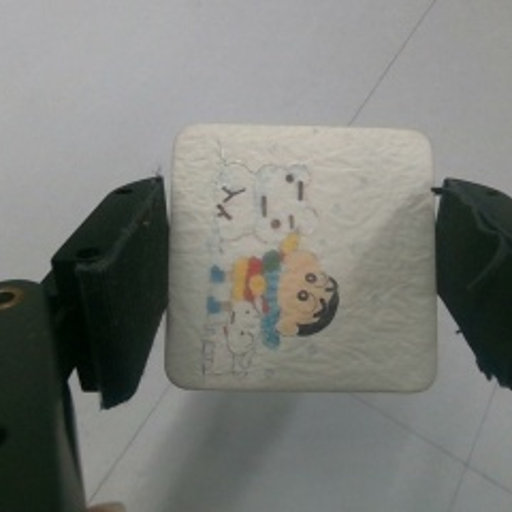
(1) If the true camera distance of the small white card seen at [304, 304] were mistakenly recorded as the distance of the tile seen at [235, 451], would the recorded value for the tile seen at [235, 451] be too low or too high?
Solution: too low
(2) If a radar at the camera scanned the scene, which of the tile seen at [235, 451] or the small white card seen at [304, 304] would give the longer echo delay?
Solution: the tile
